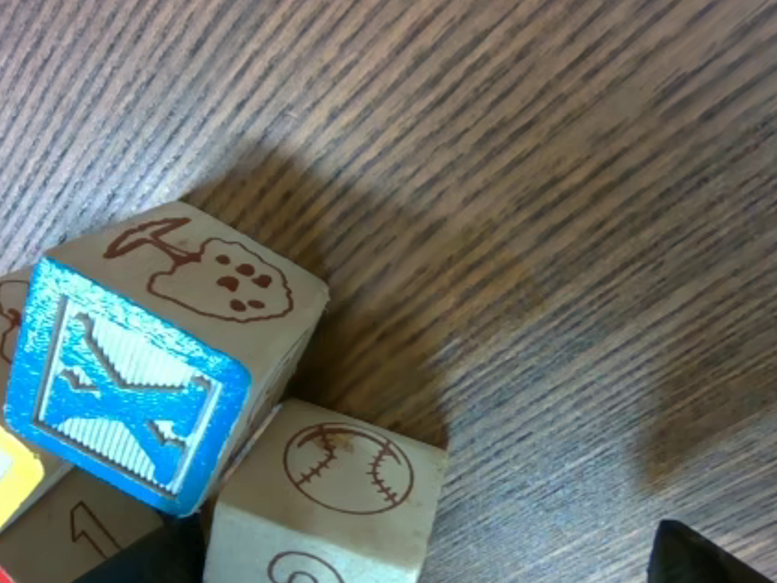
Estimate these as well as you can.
In image coordinates where x increases rightward, what sign, negative or positive, does the horizontal displacement from the circle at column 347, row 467 to the cube at column 170, row 312 have? Answer in JSON. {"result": "negative"}
If the circle is going to bump into the blue block at column 126, row 397 by moving sideways, it has to move which way in the picture, right or left? Answer in JSON. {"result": "left"}
In pixel coordinates with the origin at the top-left and y increasing downward, which has the smaller y value: the circle or the cube at column 170, row 312? Answer in JSON. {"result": "the cube"}
If the robot turned its wrist camera as little as possible so that the blue block at column 126, row 397 just slipped out of view, would it turn left or right? Answer in JSON. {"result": "right"}
